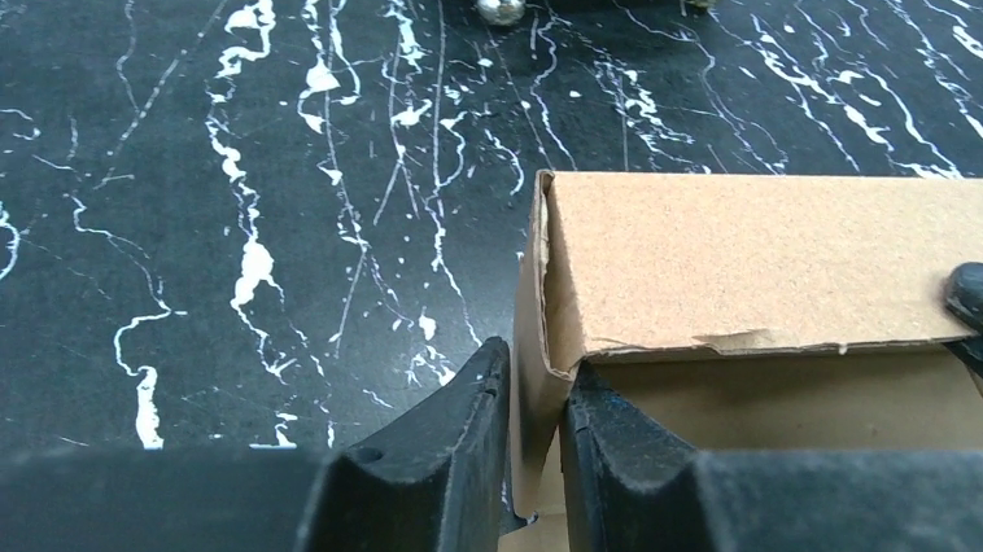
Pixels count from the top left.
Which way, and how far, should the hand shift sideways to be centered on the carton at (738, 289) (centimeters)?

Right by 4.1 centimetres

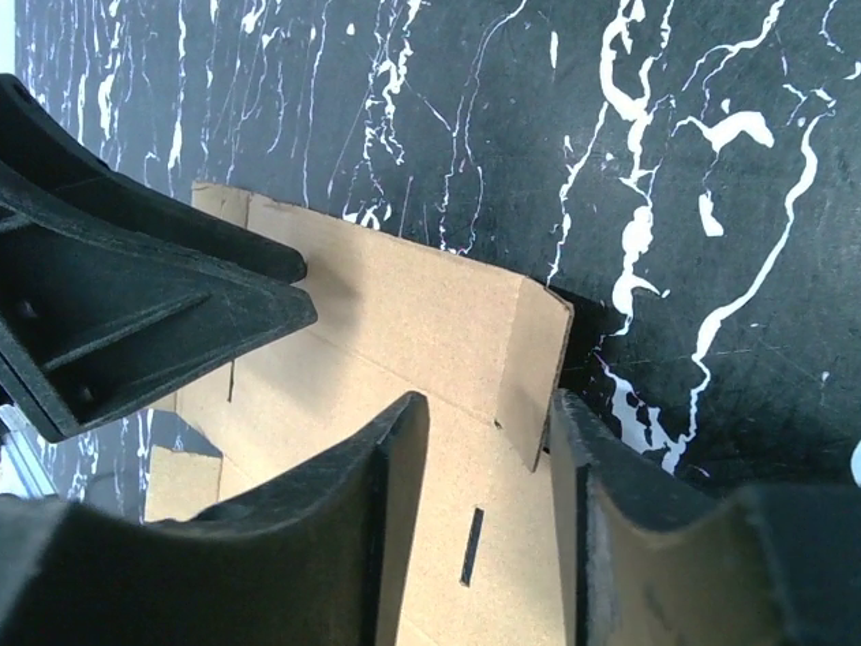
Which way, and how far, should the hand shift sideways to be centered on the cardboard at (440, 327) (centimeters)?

Left by 1.7 centimetres

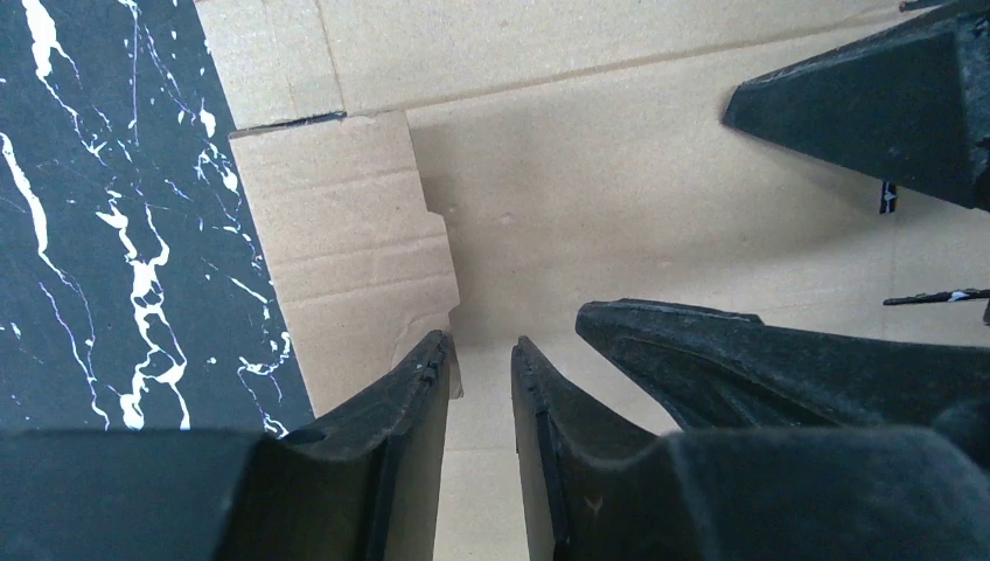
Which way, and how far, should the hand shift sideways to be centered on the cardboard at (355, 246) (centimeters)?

Left by 3.9 centimetres

